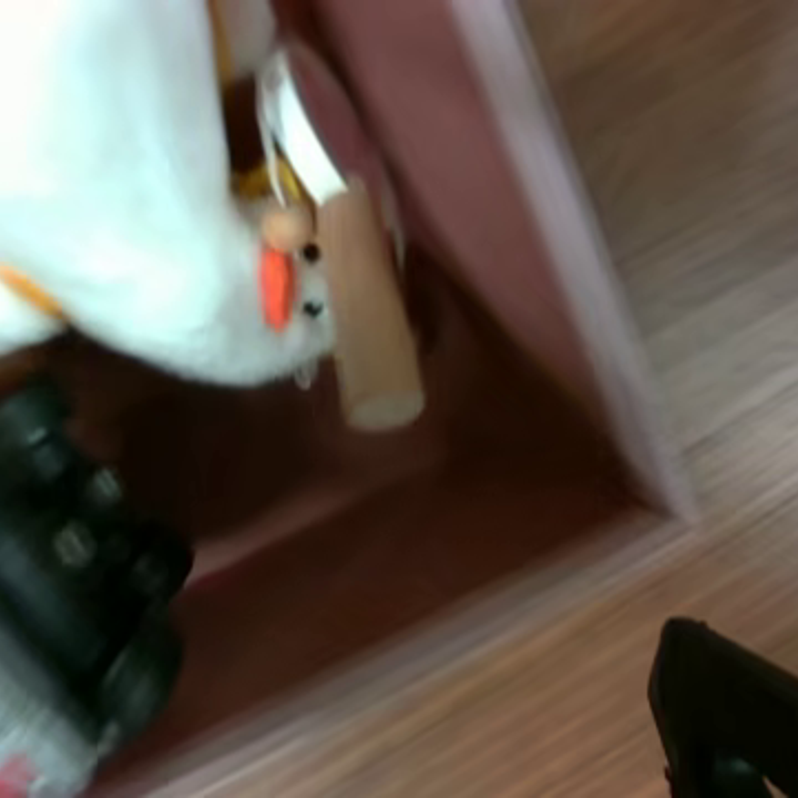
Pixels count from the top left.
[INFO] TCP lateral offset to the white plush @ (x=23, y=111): 5 cm left.
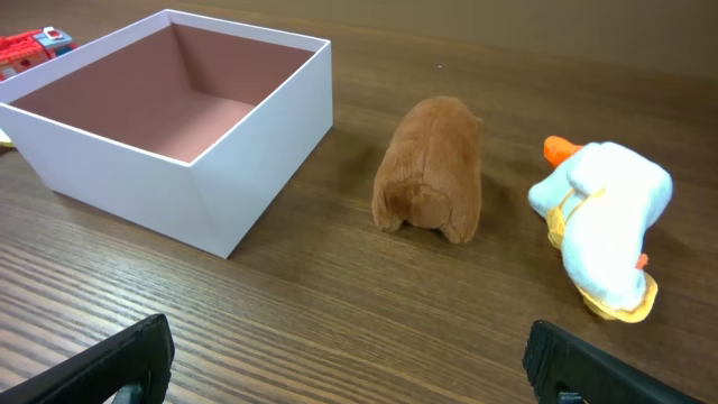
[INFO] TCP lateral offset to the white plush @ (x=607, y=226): 15 cm right.
